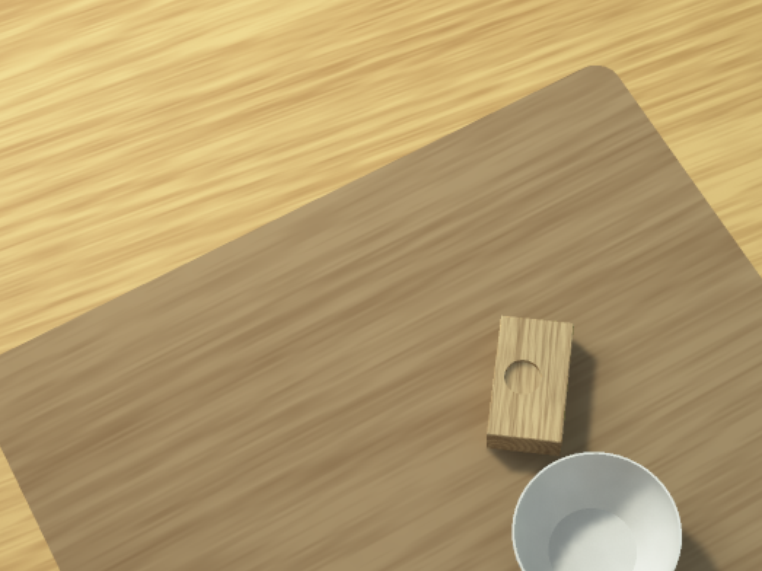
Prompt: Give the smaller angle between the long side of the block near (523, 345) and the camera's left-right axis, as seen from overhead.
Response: approximately 82°

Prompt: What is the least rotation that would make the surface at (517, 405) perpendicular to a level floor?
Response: approximately 90°

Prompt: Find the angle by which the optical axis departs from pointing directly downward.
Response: approximately 26°

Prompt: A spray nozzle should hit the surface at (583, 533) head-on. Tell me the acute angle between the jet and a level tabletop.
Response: approximately 90°

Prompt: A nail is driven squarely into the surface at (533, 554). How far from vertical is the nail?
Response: approximately 48°

